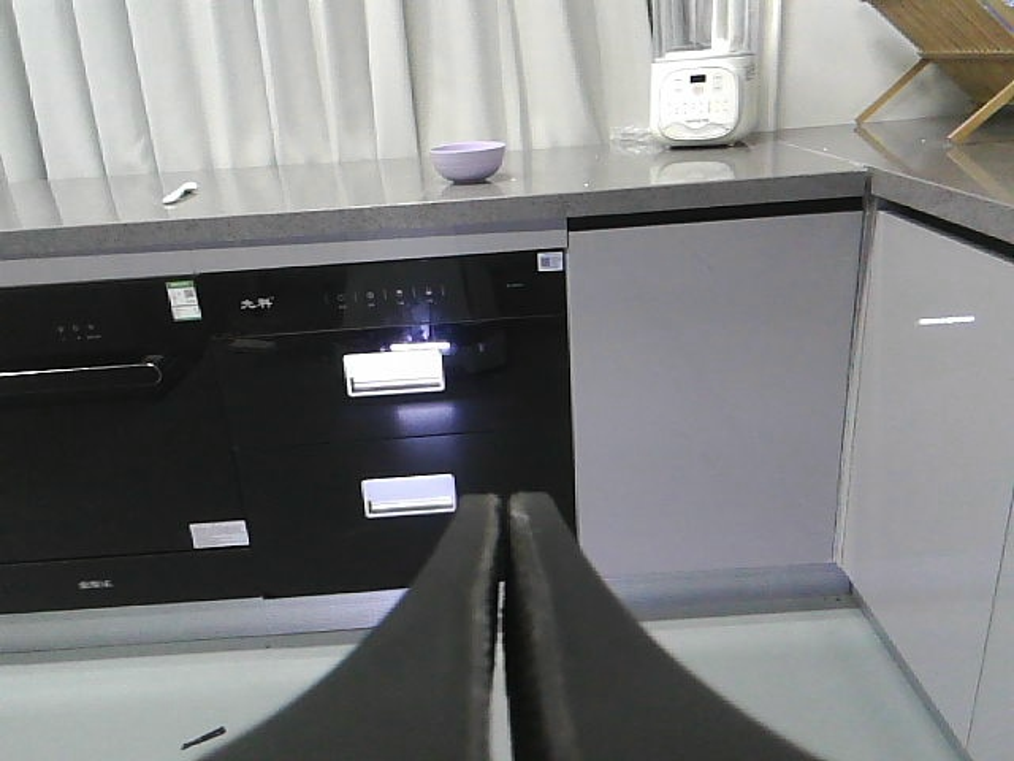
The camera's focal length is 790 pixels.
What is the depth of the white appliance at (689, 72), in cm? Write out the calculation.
Real size ≈ 19.5 cm
Endpoints: (652, 72), (757, 73)
Size in pixels = √((757 − 652)² + (73 − 72)²) = 105 px
Distance = focal length × real size / size in pixels = 790 × 19.5 / 105 = 146.7 cm
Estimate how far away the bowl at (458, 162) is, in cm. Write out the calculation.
Real size ≈ 11.4 cm
Endpoints: (433, 162), (501, 162)
Size in pixels = 501 − 433 = 68 px
Distance = focal length × real size / size in pixels = 790 × 11.4 / 68 = 132.4 cm
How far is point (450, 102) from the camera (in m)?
1.780
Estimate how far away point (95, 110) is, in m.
1.764
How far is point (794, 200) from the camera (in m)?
1.201
